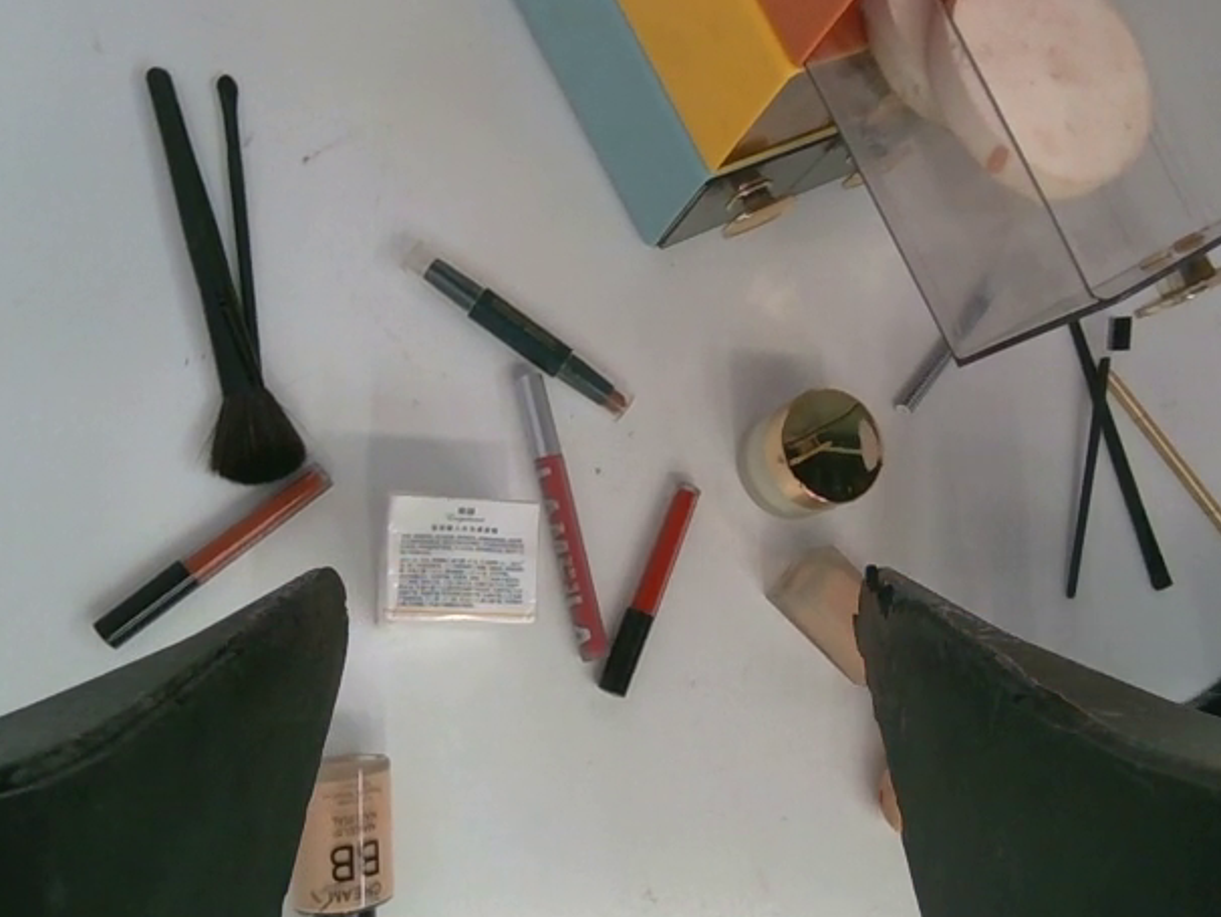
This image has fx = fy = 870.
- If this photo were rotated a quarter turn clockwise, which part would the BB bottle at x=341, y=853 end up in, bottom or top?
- Top.
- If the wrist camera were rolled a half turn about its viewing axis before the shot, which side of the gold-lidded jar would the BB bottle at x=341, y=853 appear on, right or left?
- Right.
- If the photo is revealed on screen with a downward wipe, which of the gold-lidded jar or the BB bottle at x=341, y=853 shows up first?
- The gold-lidded jar.
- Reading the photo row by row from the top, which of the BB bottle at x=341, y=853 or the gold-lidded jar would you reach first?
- The gold-lidded jar.
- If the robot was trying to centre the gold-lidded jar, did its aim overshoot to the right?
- No.
